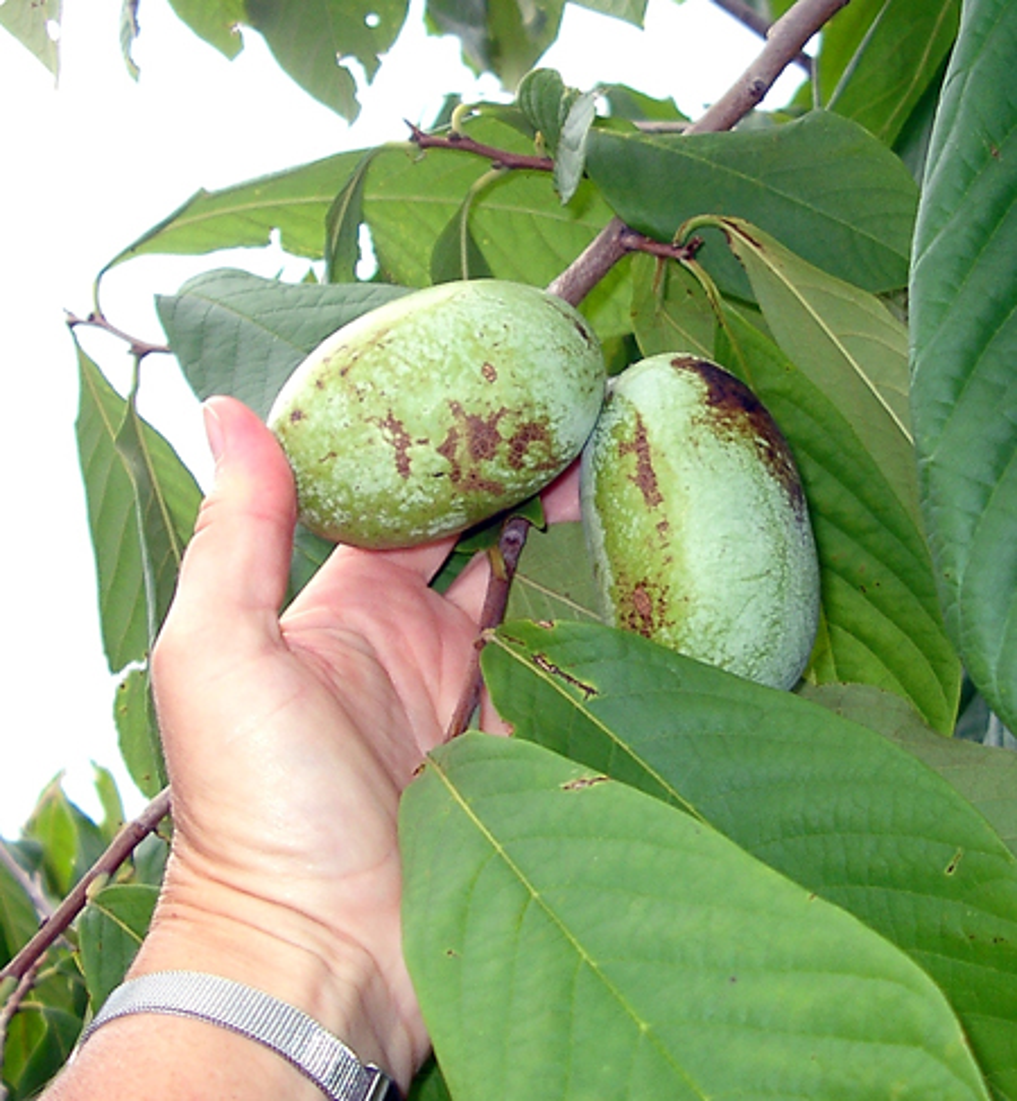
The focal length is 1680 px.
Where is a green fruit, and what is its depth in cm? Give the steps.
Pixel: (439, 412)
Edge pixels: (297, 478), (595, 337)
Size in pixels = sqrt((595 - 297)^2 + (478 - 337)^2) = 330 px
Physical size ≈ 9.0 cm
Depth = focal length * physical size / size in pixels = 1680 * 9.0 / 330 = 45.8 cm
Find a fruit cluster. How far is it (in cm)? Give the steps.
Pixel: (523, 421)
Edge pixels: (310, 358), (816, 570)
Size in pixels = sqrt((816 - 310)^2 + (570 - 358)^2) = 549 px
Physical size ≈ 15.1 cm
Depth = focal length * physical size / size in pixels = 1680 * 15.1 / 549 = 46.2 cm
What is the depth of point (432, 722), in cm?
54.9
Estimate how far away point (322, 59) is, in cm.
68.6
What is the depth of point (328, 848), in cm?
46.6
